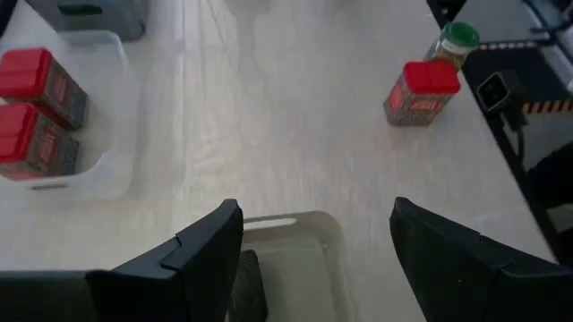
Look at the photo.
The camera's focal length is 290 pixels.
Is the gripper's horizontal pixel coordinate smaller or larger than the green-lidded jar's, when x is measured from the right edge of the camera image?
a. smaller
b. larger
b
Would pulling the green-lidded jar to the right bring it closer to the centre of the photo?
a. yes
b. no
b
